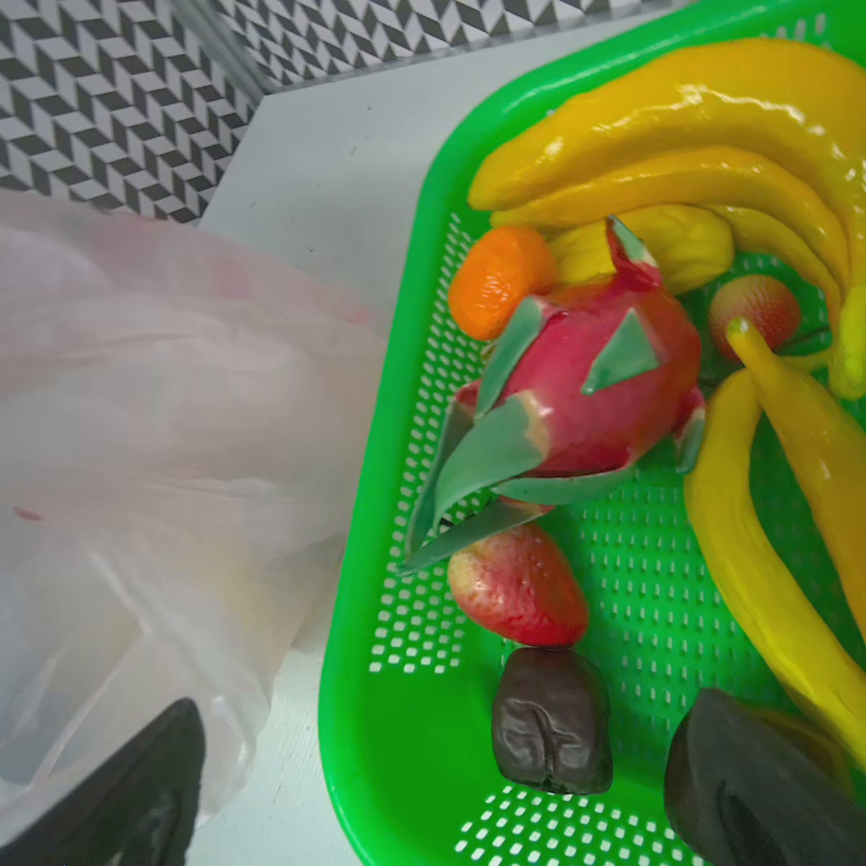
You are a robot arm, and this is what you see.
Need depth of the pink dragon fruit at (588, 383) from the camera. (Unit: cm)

19.4 centimetres

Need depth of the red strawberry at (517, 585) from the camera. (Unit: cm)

23.2 centimetres

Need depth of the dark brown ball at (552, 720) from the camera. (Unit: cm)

20.7 centimetres

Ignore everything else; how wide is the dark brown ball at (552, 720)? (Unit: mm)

49 millimetres

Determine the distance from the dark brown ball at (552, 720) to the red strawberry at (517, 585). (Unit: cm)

5.5 centimetres

